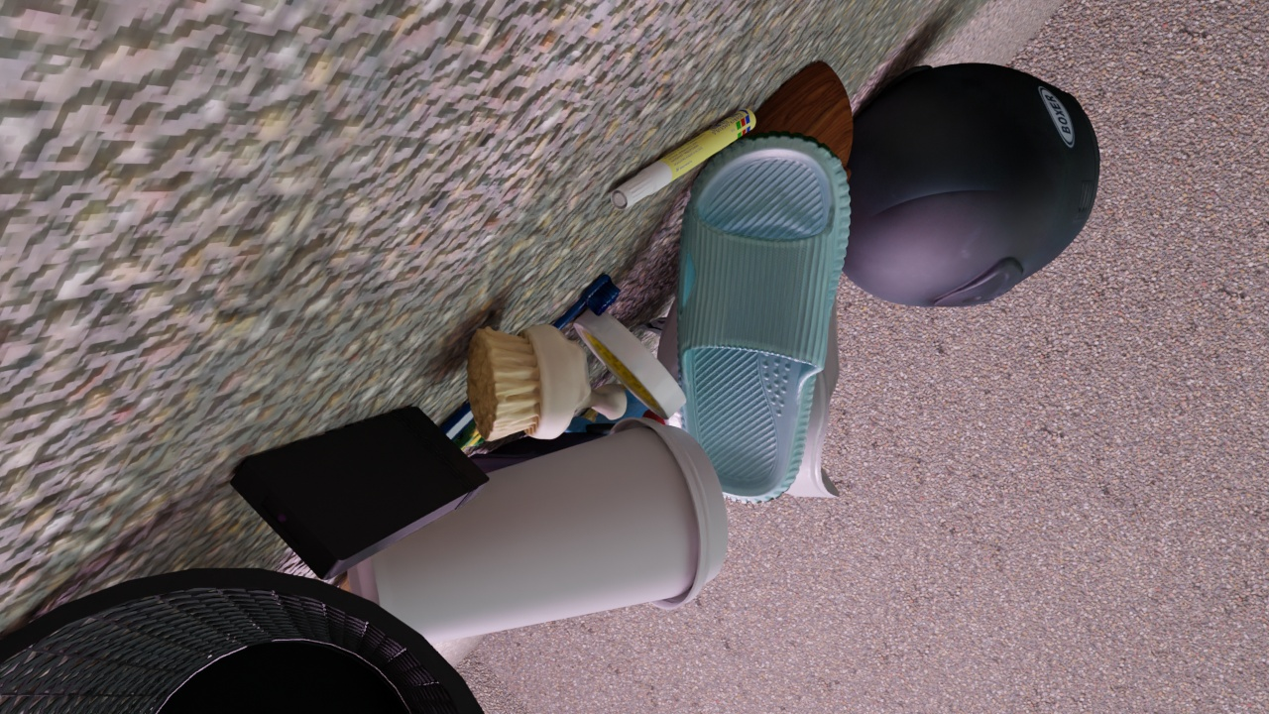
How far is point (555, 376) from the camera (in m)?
0.531
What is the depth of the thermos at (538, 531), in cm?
58.1
